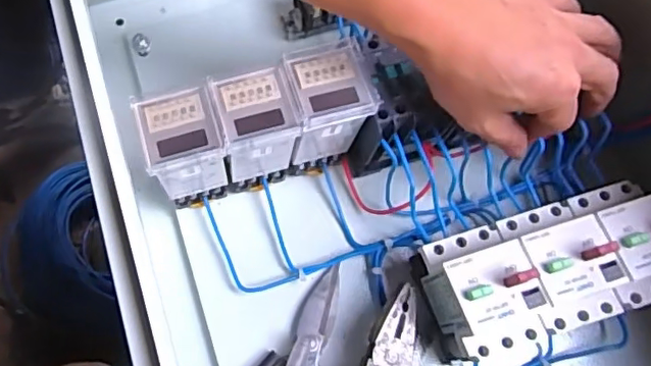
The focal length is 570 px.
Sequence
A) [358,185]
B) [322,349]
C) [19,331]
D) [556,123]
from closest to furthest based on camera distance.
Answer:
1. [556,123]
2. [322,349]
3. [358,185]
4. [19,331]

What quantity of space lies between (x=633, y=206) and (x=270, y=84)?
0.257 metres

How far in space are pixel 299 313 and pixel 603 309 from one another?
0.671 feet

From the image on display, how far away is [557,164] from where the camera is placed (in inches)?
18.76

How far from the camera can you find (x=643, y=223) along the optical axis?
1.373 ft

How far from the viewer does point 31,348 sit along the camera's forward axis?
672 mm

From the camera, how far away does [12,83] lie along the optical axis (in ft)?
1.799

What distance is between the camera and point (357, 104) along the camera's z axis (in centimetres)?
37.9

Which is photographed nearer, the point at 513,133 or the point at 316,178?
the point at 513,133

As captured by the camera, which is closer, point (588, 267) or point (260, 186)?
point (588, 267)

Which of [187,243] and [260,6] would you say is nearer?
[187,243]

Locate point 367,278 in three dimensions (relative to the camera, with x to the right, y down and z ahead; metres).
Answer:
(0.029, 0.073, 0.456)

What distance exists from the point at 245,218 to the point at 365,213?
3.80 inches

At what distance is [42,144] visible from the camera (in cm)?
68.4

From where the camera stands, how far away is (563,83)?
1.156 feet

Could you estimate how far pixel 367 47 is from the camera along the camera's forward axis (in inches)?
16.09

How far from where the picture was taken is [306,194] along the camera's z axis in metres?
0.469

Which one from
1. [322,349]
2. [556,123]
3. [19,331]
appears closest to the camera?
[556,123]

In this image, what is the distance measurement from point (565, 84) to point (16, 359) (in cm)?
65.7

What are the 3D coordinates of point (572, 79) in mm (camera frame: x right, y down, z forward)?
(140, -62, 354)

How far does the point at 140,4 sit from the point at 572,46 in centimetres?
36.5

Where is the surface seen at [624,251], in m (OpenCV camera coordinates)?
(0.190, 0.043, 0.409)

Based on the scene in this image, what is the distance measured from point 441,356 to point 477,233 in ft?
0.318
